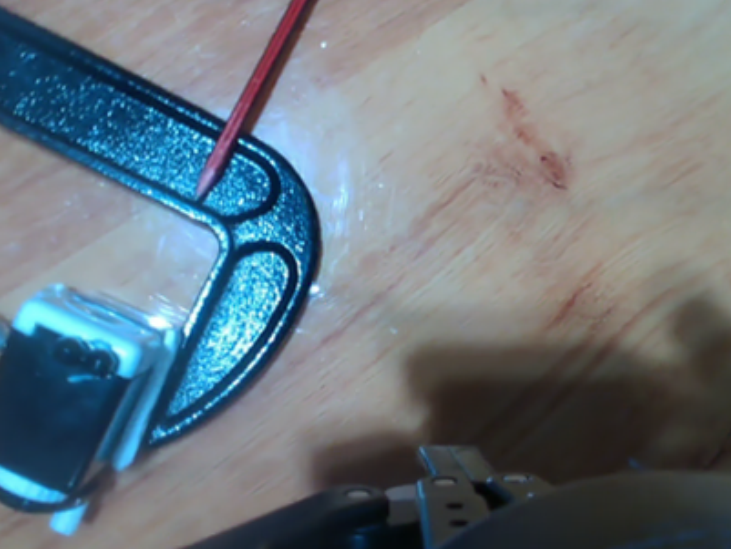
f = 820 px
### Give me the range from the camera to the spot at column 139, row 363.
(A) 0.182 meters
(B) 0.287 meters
B

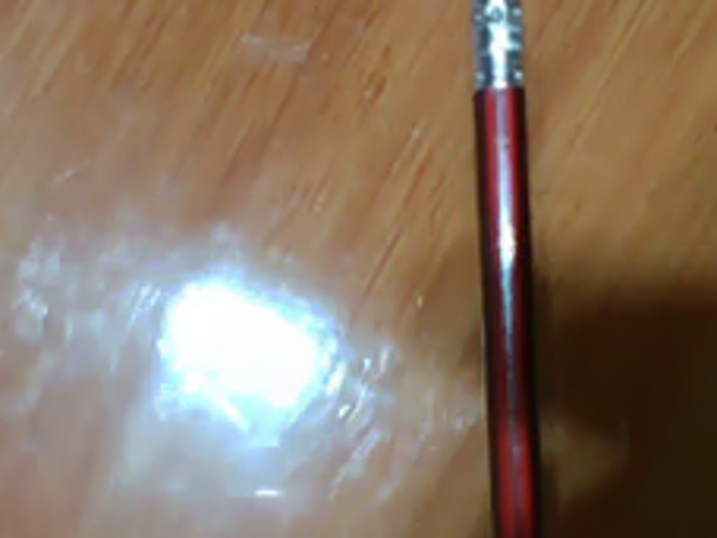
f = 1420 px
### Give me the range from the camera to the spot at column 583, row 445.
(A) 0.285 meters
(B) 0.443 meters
A

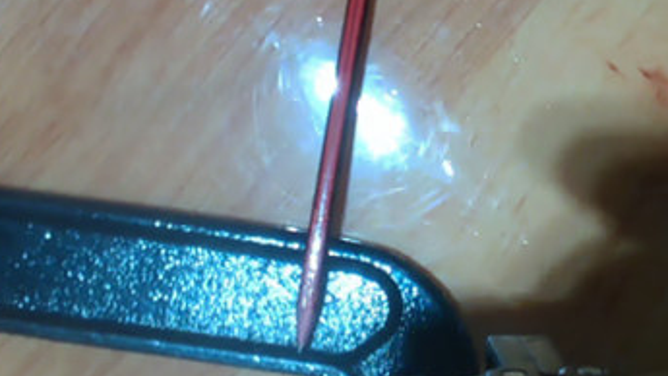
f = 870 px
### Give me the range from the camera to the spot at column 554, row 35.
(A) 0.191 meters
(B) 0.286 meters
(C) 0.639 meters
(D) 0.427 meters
B

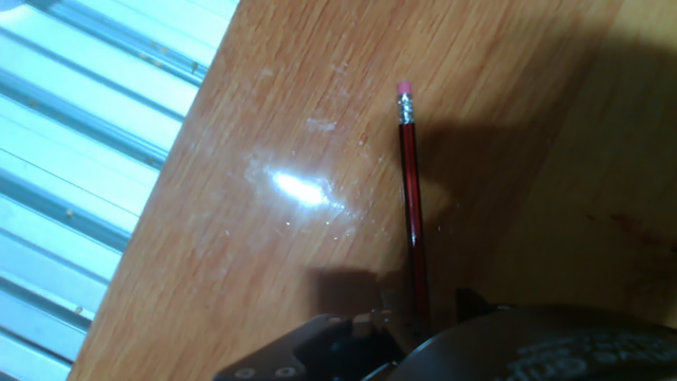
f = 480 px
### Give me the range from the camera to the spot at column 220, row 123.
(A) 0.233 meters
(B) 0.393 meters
A

